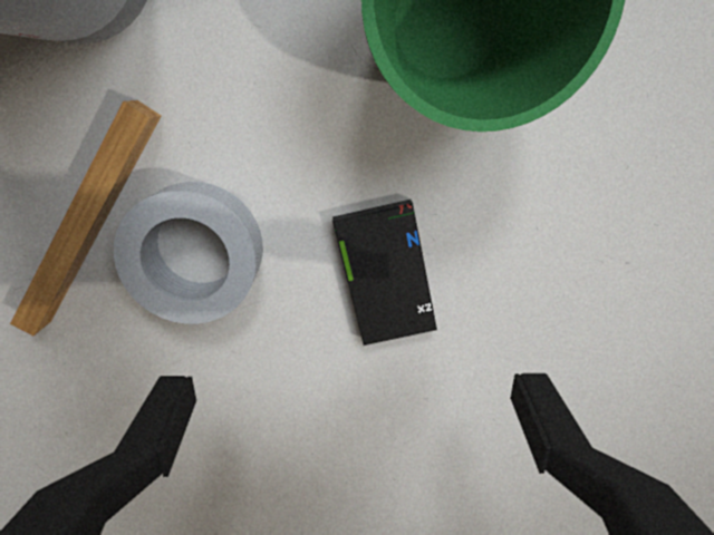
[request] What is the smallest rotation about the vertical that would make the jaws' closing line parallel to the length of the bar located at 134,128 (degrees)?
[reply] approximately 56 degrees
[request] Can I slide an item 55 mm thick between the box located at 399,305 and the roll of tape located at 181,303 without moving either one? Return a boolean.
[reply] false
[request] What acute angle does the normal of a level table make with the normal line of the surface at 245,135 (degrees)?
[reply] approximately 0 degrees
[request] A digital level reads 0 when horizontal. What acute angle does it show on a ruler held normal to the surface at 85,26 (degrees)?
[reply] approximately 0 degrees
